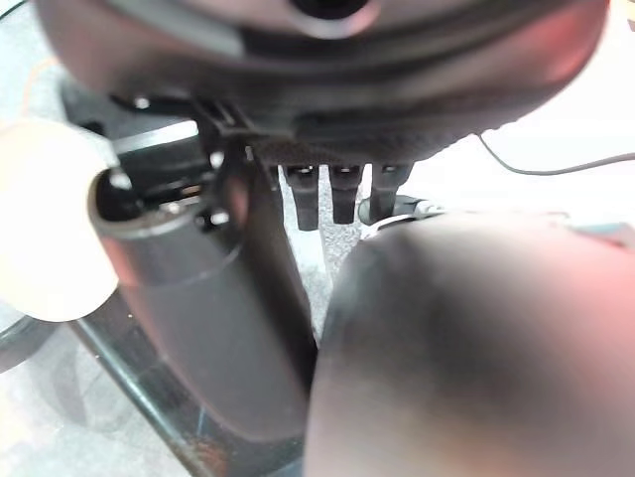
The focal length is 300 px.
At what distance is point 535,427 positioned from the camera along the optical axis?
48 mm

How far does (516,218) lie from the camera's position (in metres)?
0.093

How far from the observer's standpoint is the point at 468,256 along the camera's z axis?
78 millimetres

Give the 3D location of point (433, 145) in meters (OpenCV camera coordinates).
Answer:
(0.026, -0.023, 0.066)

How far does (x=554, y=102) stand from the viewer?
0.513 meters

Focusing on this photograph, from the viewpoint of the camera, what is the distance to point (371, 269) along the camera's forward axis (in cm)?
8.8

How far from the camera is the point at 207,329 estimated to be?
0.065 metres

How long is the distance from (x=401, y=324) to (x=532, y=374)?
1.00 inches

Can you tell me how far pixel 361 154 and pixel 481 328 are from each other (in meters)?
0.046

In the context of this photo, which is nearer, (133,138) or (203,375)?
(133,138)

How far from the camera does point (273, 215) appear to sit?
0.070 m

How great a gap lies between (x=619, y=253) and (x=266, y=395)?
9.9cm

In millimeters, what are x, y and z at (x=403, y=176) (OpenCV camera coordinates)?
(37, -30, 124)

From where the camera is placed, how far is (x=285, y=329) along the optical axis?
2.95 inches

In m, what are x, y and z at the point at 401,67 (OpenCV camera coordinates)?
(0.013, -0.028, 0.046)

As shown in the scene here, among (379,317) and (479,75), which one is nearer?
(479,75)

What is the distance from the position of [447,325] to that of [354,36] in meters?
0.057

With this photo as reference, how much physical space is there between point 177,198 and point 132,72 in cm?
2.1

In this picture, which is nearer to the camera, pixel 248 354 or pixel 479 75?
pixel 479 75

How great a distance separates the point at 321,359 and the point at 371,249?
1.45 inches

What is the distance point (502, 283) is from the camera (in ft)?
0.227
